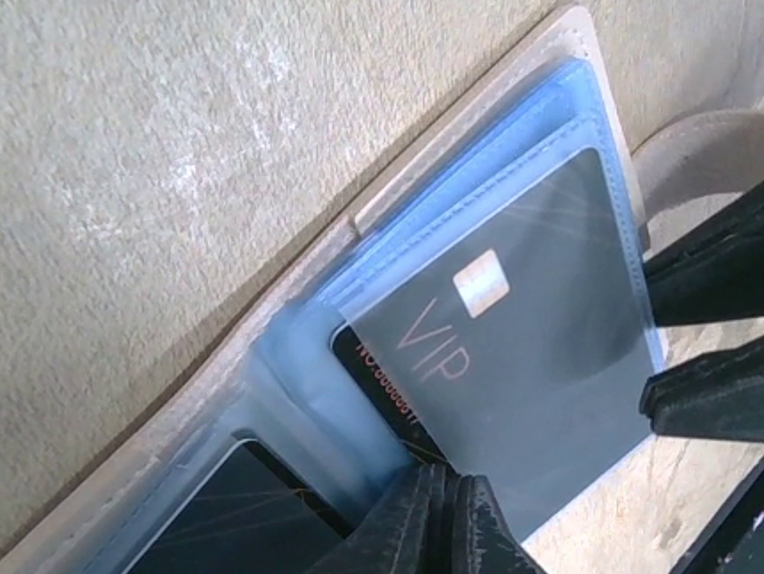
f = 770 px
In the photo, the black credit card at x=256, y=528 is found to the left of the gripper.
